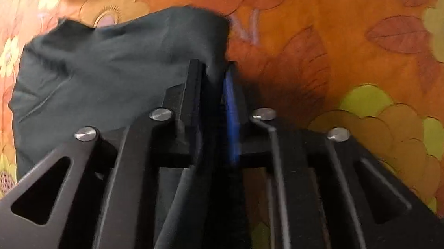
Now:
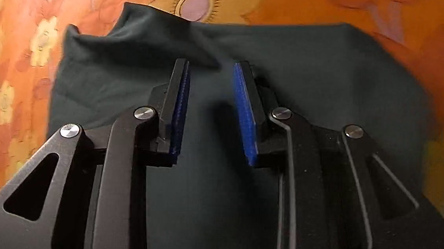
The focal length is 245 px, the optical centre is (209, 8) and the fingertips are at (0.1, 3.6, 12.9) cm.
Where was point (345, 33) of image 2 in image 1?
[193, 34]
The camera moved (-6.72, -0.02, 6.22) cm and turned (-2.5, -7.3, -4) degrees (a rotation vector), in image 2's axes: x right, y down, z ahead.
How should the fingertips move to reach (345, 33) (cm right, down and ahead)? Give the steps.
Match in image 1: (193, 34)
Lens distortion: too large to triangulate
Depth by eye ≈ 13.8 cm
Right of the camera ≈ 8.7 cm
Down from the camera ≈ 1.6 cm
From the fingertips = (right, down, depth) - fingertips = (8.7, 1.6, 13.8) - (0.1, 3.6, 12.9) = (8.6, -2.0, 0.9) cm
If I closed now, would that point be between the fingertips? no
